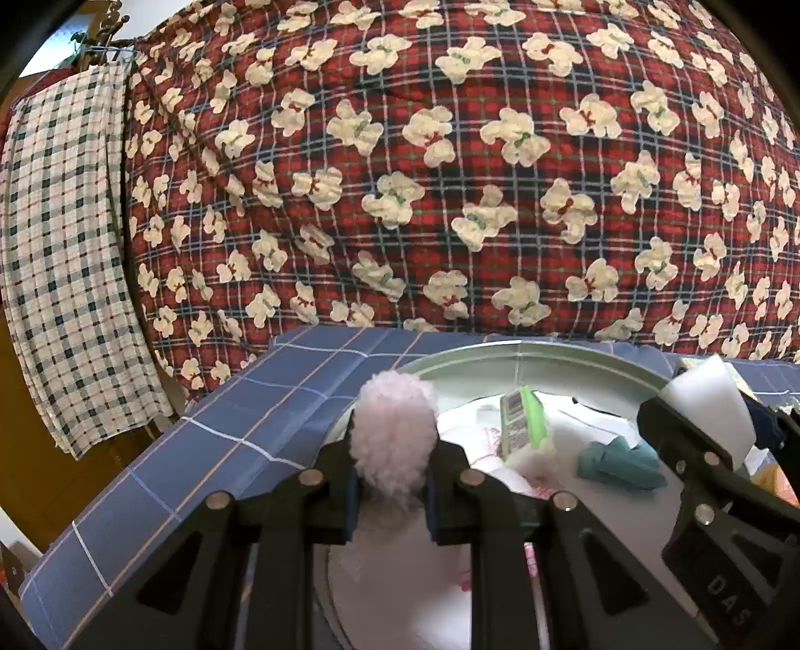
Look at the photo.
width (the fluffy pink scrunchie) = 2.7 centimeters
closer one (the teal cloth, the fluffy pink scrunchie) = The fluffy pink scrunchie
